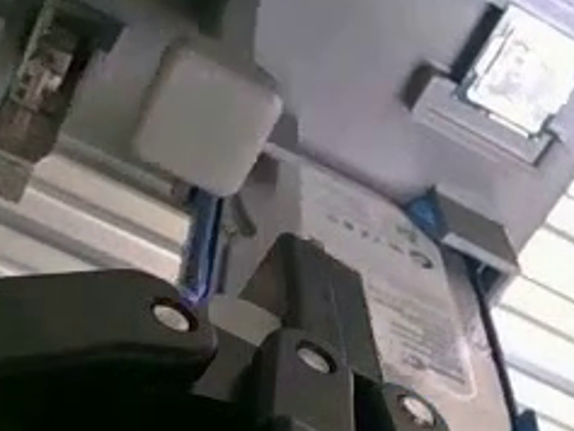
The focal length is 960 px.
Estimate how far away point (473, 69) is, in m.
0.336
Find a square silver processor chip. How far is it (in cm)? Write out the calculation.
Pixel: (526, 73)
Opposite edges: (501, 119), (555, 27)
Size in the image = √((555 - 501)² + (119 - 27)²) = 107 px
Physical size ≈ 3.6 cm
Distance from the camera = focal length × physical size / size in the image = 960 × 3.6 / 107 = 32.3 cm
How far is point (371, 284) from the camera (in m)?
0.303
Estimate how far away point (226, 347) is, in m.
0.122
